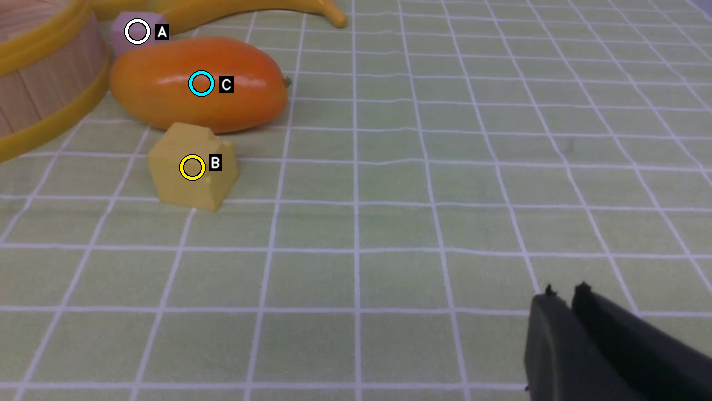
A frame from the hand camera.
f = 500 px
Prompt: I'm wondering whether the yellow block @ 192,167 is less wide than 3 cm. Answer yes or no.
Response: No

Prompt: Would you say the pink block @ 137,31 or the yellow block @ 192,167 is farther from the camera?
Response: The pink block

